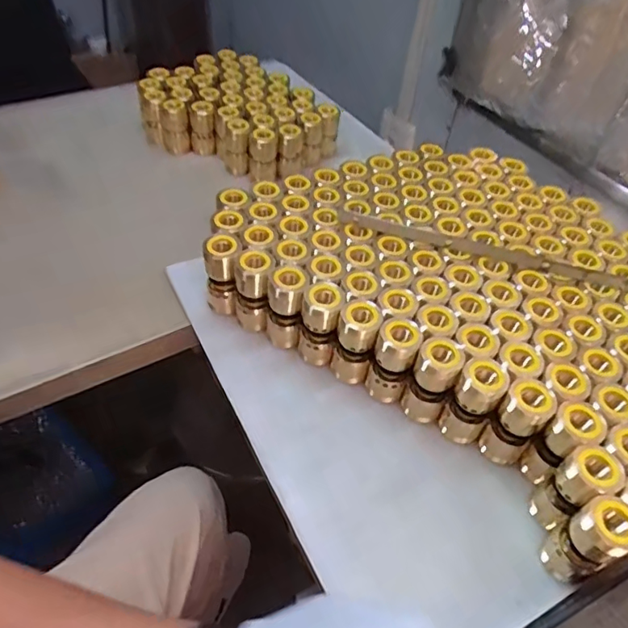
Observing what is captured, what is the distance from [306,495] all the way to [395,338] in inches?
6.50

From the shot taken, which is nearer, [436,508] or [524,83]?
[436,508]

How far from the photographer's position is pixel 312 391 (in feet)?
1.770

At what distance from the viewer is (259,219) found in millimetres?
596

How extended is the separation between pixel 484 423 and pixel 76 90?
36.16 inches

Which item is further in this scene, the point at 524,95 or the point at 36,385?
the point at 524,95

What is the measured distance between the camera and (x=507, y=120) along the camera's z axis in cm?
87.5

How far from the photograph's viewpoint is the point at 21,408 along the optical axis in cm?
54.8

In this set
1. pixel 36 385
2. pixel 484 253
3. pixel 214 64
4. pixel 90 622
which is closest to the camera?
pixel 90 622

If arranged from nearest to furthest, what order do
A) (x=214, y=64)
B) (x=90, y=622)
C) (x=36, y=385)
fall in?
(x=90, y=622) → (x=36, y=385) → (x=214, y=64)

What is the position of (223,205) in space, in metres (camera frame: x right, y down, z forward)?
(-0.104, -0.126, 0.609)

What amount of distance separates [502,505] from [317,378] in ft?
0.705

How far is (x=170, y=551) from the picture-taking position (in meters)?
0.613

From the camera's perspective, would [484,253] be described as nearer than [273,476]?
No

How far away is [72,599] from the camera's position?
1.092 feet

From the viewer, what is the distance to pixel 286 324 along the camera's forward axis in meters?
0.562

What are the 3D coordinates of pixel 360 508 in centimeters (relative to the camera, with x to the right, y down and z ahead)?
(4.1, 17.1, 46.0)

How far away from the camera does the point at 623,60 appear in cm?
69.1

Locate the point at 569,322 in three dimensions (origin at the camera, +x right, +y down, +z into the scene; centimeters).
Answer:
(25.4, 0.8, 52.2)

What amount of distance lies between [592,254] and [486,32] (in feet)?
1.477

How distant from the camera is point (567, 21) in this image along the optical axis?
2.418ft

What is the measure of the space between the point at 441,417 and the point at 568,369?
0.127 metres

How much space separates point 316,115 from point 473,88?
11.13 inches
